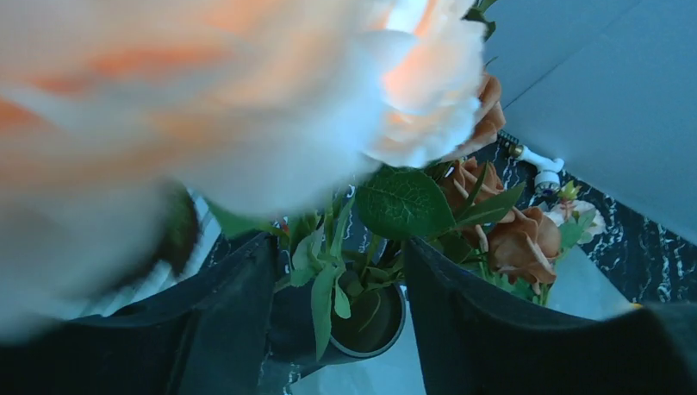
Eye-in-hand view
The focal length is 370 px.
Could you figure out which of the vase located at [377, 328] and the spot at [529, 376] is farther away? the vase located at [377, 328]
